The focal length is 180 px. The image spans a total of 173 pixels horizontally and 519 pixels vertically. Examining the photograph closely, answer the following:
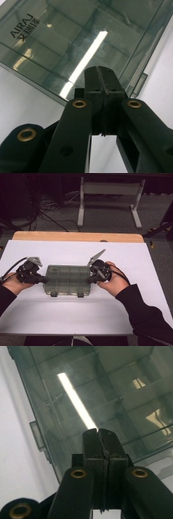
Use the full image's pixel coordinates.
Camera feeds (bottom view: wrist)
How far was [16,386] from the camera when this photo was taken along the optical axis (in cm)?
20.7

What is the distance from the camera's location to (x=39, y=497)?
174mm

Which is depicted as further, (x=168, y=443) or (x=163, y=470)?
(x=168, y=443)

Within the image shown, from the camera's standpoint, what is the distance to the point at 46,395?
0.198 metres

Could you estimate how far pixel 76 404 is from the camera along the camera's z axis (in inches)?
7.62

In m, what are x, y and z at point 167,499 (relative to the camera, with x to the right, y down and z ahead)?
(0.025, 0.021, 0.057)

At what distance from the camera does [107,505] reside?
81 mm

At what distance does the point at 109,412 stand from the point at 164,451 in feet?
0.228

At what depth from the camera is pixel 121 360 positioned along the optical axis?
7.38 inches

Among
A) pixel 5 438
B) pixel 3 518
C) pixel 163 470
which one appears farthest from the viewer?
pixel 5 438

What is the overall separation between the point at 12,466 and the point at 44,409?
0.067m

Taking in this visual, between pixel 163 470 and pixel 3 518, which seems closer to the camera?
pixel 3 518

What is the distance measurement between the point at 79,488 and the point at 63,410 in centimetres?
13.9

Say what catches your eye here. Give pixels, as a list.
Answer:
- box (122, 390)

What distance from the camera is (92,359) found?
0.544 feet

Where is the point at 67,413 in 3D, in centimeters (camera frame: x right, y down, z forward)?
(-2.0, -1.9, 19.2)

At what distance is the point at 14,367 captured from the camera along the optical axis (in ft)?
0.700

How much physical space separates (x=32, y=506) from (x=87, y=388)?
0.515 feet
